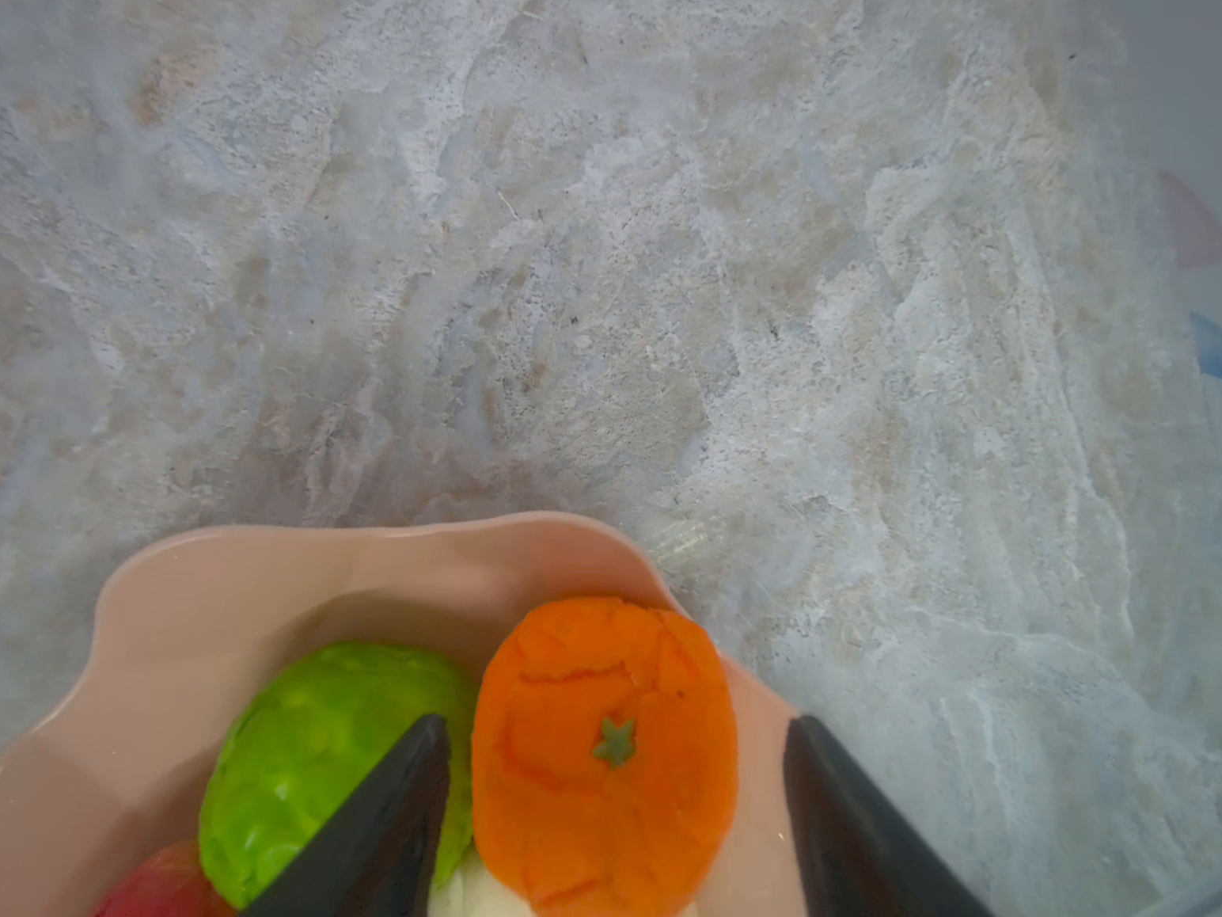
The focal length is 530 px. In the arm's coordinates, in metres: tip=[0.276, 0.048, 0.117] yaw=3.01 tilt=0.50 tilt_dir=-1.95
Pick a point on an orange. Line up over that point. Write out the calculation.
Orange: pixel (604, 749)
Spot straight below the gripper: (593, 676)
Offset right in the picture: about 0.002 m
Offset up in the picture: about -0.013 m
Picture right, in the arm's axes = (cos(yaw), sin(yaw)) = (cos(3.01), sin(3.01)) = (-0.991, 0.131)
Picture up, in the arm's axes = (-sin(yaw), cos(yaw)) = (-0.131, -0.991)
Move = offset right * picture right + offset up * picture up = 0.002 * (-0.991, 0.131) + (-0.013) * (-0.131, -0.991) = (0.000, 0.013) m
Goal = tip + move = (0.276, 0.048) + (0.000, 0.013) = (0.276, 0.061) m
Distance to move = sqrt(0.000^2 + 0.013^2) = 0.013 m
Lined up before the move (within 0.02 m)? 0.013 < 0.02, so yes
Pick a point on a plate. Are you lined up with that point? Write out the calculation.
Plate: pixel (226, 593)
Spot straight below the gripper: (593, 676)
Offset right in the picture: about -0.089 m
Offset up in the picture: about 0.016 m
Picture right, in the arm's axes = (cos(yaw), sin(yaw)) = (cos(3.01), sin(3.01)) = (-0.991, 0.131)
Picture up, in the arm's axes = (-sin(yaw), cos(yaw)) = (-0.131, -0.991)
Move = offset right * picture right + offset up * picture up = -0.089 * (-0.991, 0.131) + 0.016 * (-0.131, -0.991) = (0.086, -0.028) m
Goal = tip + move = (0.276, 0.048) + (0.086, -0.028) = (0.362, 0.020) m
Distance to move = sqrt(0.086^2 + (-0.028)^2) = 0.090 m
Lined up (within 0.02 m)? 0.090 >= 0.02, so no
